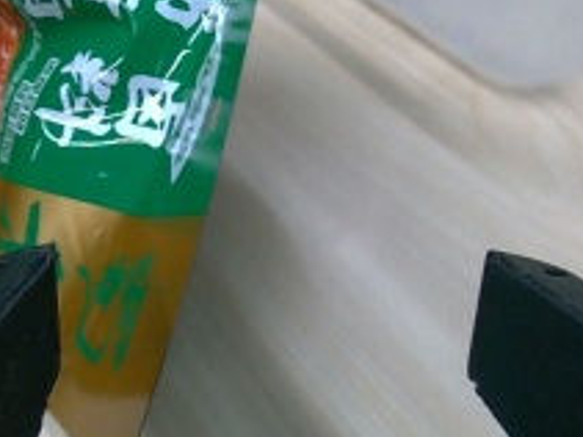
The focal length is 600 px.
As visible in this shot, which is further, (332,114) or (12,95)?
(332,114)

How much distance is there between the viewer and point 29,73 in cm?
18.1

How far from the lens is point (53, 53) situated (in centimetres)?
17.7

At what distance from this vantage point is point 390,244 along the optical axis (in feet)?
0.629

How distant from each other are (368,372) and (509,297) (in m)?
0.081

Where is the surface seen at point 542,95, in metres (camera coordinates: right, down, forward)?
(0.085, -0.042, 0.222)

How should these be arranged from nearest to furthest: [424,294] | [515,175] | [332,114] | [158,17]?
[158,17] → [424,294] → [515,175] → [332,114]

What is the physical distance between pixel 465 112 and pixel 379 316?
0.278 ft

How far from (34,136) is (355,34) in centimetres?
13.6

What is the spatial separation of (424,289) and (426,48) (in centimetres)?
10.4

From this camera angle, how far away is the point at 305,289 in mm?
185

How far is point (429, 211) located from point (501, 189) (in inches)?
0.93

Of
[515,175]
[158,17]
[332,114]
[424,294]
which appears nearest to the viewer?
[158,17]

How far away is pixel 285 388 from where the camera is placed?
168mm

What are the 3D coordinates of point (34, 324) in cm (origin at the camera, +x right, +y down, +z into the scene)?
(-3.7, 1.5, 8.2)

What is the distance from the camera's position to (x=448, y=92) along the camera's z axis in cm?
22.6

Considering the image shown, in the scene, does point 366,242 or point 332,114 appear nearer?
point 366,242

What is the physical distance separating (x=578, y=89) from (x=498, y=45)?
0.034 meters

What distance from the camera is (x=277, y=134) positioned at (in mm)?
222

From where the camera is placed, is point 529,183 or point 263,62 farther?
point 263,62

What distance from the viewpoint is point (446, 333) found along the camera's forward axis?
0.174 metres

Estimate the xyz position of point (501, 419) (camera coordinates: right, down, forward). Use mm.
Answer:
(32, 31, 97)

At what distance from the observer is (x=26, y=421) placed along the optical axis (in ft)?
0.256
